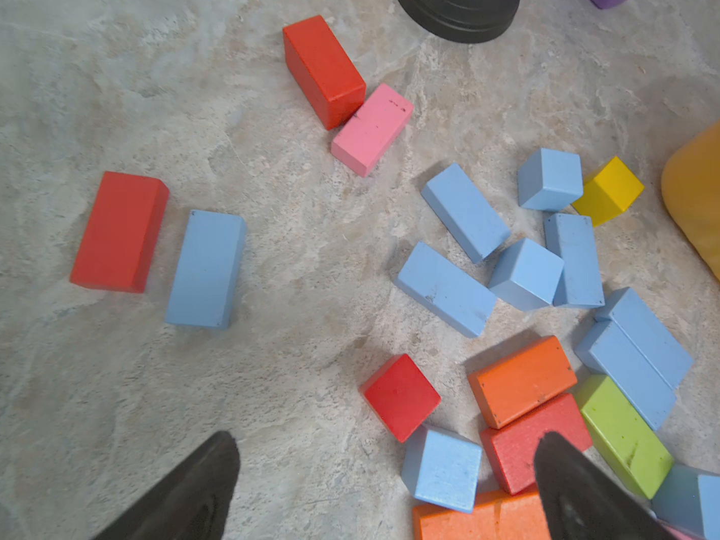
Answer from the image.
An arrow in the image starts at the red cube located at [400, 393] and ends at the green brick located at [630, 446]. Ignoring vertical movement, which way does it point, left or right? right
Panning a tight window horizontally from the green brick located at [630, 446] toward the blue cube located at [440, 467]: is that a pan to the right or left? left
